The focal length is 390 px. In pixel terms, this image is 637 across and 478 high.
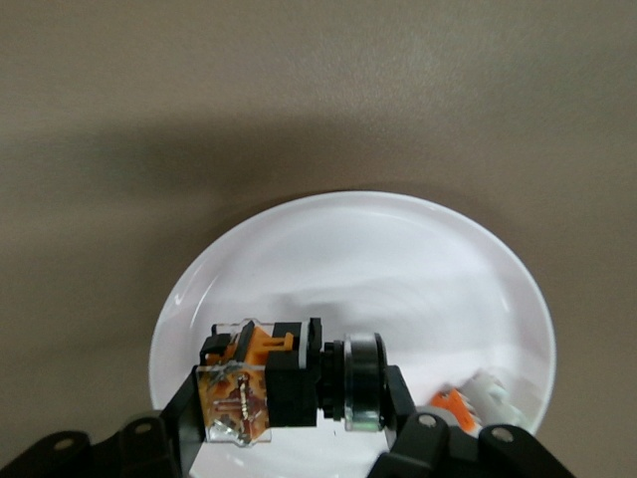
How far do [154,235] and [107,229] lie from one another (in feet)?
0.068

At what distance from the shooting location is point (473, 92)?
0.158m

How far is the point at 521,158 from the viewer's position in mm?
167

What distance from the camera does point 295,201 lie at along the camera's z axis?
155 millimetres

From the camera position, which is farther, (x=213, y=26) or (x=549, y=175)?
(x=549, y=175)

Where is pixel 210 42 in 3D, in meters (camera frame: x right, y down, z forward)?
(-0.043, -0.078, 0.150)

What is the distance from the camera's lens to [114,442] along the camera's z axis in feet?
0.357

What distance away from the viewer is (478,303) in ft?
0.599

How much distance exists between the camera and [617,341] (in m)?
0.196

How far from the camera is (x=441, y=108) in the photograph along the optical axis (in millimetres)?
160

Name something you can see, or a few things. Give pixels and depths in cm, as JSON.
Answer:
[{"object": "orange switch", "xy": [264, 384], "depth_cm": 12.9}]

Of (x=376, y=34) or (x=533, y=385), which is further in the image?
(x=533, y=385)

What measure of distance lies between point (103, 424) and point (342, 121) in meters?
0.197

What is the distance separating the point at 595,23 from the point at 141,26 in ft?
0.584

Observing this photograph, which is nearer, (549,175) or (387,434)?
(387,434)

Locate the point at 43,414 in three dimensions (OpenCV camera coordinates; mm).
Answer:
(-145, 91, 199)

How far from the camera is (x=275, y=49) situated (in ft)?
0.496

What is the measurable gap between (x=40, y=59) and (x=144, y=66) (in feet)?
0.132
